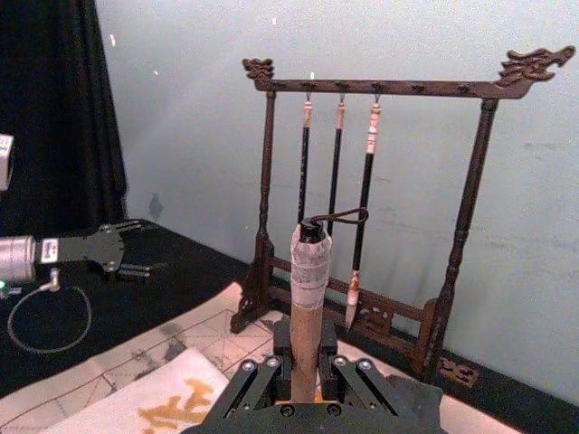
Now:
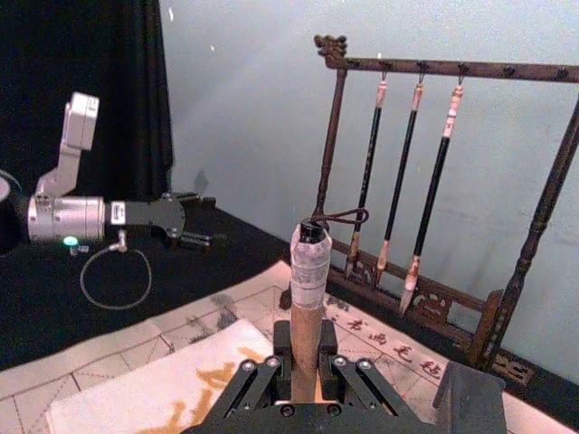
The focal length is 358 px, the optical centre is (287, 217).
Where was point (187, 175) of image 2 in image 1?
[141, 201]
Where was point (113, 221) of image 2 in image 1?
[44, 260]
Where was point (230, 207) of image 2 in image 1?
[185, 230]
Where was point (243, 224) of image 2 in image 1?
[198, 247]
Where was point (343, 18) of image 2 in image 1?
[270, 43]
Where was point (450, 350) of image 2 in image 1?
[396, 361]
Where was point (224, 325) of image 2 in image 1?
[172, 357]
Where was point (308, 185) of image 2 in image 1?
[254, 205]
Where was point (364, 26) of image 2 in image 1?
[289, 50]
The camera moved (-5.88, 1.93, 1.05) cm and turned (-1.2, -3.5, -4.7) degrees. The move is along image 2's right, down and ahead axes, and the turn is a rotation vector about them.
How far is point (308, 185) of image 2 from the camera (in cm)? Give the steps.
In image 1: (254, 205)
Lens distortion: small
Corrected for the turn = (254, 205) rotated by (1.2, 3.5, 4.7) degrees = (277, 196)
Disparity in x = 277 - 308 = -31 px
Pixels from centre = 277 - 287 = -10 px
Depth = (focal length × move right - pixels from centre × move ahead) / disparity = (358 × (-5.88) - (-10) × 1.05) / (-31) = (-2105.04 - (-10.5)) / (-31) = -2094.54 / (-31) = 67.6 cm
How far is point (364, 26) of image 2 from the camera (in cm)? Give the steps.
In image 1: (289, 50)
Lens distortion: small
Corrected for the turn = (289, 50) rotated by (1.2, 3.5, 4.7) degrees = (325, 42)
Disparity in x = 325 - 364 = -39 px
Pixels from centre = 325 - 287 = 38 px
Depth = (focal length × move right - pixels from centre × move ahead) / disparity = (358 × (-5.88) - 38 × 1.05) / (-39) = (-2105.04 - 39.9) / (-39) = -2144.94 / (-39) = 55.0 cm
